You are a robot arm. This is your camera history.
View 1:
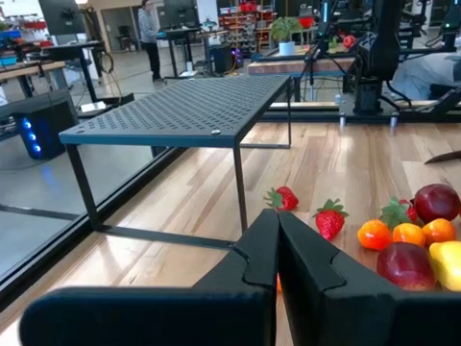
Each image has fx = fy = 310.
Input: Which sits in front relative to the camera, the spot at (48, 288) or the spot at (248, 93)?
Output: The spot at (48, 288)
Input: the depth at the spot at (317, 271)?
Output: 64 mm
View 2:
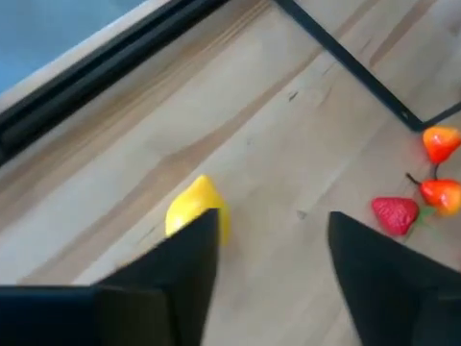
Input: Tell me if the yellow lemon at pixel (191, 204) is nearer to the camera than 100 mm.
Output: Nope
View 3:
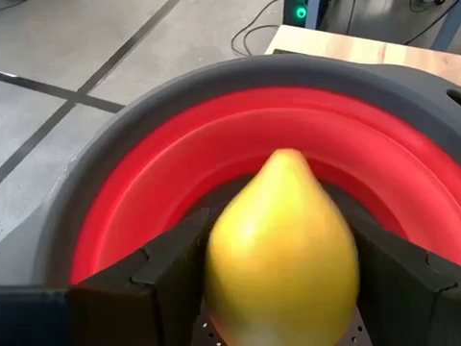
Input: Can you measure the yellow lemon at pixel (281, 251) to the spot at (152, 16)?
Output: 2535 mm
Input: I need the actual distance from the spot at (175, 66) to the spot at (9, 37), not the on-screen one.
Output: 1275 mm
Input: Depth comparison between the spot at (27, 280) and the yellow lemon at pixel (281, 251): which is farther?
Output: The spot at (27, 280)
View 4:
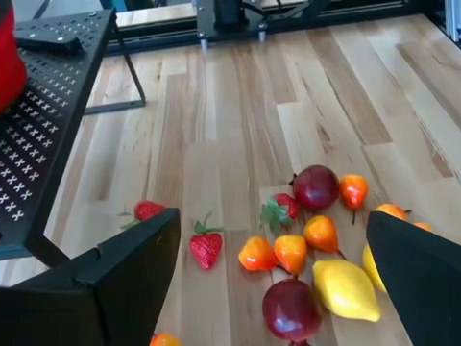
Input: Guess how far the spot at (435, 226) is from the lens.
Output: 313 mm
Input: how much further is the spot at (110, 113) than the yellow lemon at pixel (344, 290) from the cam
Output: 260 mm
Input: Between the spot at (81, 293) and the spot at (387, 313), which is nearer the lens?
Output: The spot at (81, 293)
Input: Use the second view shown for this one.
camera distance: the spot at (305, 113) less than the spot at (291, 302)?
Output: Nope
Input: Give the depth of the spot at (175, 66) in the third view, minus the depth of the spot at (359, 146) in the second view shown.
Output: 1617 mm
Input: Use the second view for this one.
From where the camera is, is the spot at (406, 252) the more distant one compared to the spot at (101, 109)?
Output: Nope
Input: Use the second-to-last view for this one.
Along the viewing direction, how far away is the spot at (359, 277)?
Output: 84 mm
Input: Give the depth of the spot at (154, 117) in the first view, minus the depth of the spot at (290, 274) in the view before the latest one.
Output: 321 mm
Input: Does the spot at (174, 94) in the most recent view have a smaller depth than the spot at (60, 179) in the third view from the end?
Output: Nope
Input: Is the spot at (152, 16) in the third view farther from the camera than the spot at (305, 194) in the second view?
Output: Yep
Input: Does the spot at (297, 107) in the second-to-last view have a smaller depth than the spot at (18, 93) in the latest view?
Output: Yep
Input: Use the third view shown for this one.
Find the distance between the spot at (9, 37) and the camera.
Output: 2232 mm
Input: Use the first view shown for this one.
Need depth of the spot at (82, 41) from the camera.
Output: 3513 mm
